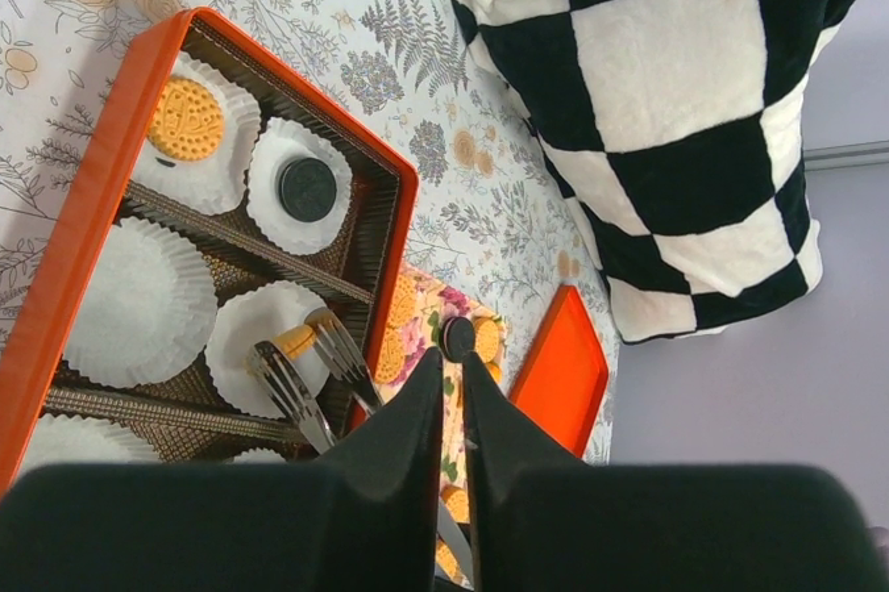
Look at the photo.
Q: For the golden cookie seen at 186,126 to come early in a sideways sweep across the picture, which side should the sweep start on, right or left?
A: Left
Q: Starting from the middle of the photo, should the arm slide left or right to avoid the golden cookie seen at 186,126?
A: Right
